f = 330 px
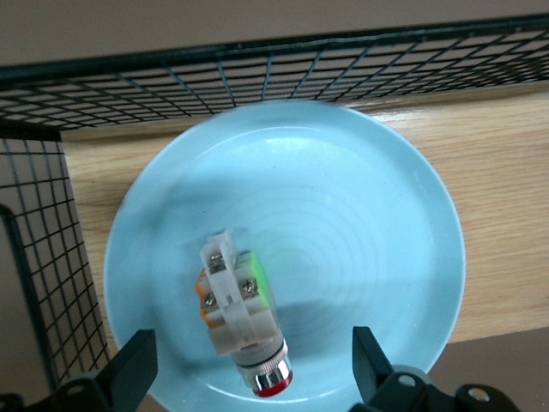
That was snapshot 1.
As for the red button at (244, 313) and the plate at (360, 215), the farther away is the plate.
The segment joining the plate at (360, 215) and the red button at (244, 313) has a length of 8 centimetres.
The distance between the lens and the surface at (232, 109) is 16 centimetres.
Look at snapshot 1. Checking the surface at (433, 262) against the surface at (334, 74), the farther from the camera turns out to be the surface at (433, 262).
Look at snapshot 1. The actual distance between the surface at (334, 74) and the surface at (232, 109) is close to 6 centimetres.
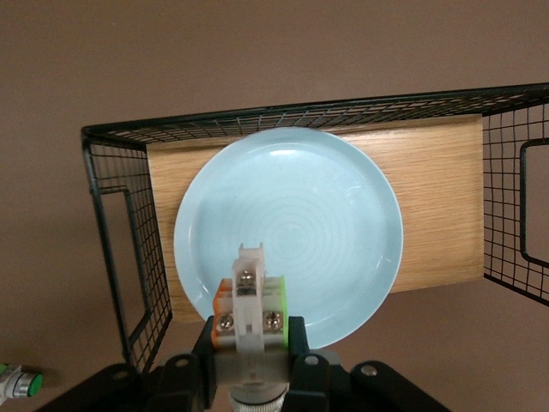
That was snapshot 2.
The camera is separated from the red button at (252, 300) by 12 centimetres.
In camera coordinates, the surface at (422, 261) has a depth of 30 centimetres.
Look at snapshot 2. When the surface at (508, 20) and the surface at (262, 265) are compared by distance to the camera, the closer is the surface at (262, 265).
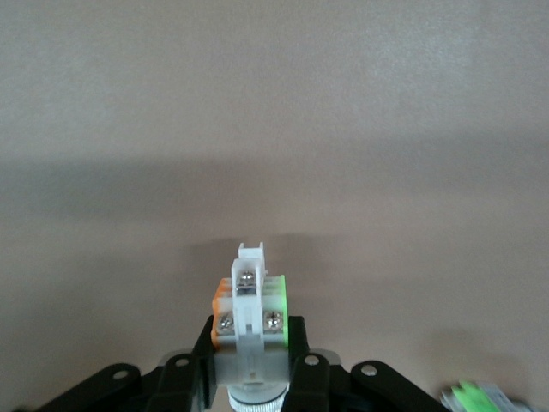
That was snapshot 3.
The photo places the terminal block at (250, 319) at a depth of 12 centimetres.
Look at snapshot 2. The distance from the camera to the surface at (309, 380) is 10 centimetres.
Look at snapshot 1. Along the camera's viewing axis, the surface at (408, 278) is 19 centimetres out.
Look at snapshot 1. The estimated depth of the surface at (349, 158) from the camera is 18 centimetres.
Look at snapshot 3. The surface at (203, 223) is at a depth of 17 centimetres.
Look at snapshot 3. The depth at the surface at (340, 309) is 18 centimetres.
